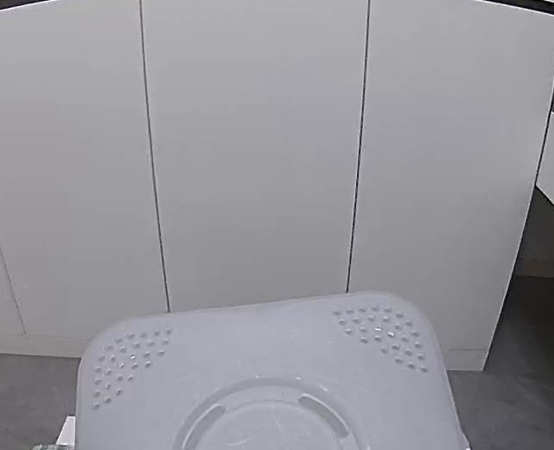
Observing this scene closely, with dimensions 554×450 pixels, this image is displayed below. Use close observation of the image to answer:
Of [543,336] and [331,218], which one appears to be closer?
[331,218]

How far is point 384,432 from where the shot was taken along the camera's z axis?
0.095 m

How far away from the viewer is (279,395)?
100 mm

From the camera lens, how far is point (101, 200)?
126.5 centimetres

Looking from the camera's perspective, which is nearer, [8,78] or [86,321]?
[8,78]

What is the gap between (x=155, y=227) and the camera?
129.7cm

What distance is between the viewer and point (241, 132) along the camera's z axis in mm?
1181

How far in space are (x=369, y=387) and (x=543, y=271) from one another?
2.147 meters

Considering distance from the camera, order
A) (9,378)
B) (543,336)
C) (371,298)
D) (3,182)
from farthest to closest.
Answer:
(543,336) → (9,378) → (3,182) → (371,298)

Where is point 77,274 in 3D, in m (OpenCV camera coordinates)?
(-0.539, 0.122, 1.368)

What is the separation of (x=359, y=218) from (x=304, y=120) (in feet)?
0.905

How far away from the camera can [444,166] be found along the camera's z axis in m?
1.194

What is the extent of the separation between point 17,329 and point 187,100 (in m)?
0.887

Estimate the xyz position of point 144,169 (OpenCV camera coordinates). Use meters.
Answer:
(-0.310, -0.136, 1.227)

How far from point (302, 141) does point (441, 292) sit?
1.798ft

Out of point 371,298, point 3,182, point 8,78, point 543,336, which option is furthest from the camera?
point 543,336

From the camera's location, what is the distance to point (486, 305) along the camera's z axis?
1362mm

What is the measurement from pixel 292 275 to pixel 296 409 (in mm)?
1252

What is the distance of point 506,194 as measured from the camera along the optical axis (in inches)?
47.87

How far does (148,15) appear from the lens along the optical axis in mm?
1061

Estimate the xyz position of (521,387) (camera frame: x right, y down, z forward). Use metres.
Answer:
(0.733, 0.457, 1.407)

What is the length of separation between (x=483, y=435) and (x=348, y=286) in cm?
54.1

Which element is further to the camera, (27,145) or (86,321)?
(86,321)
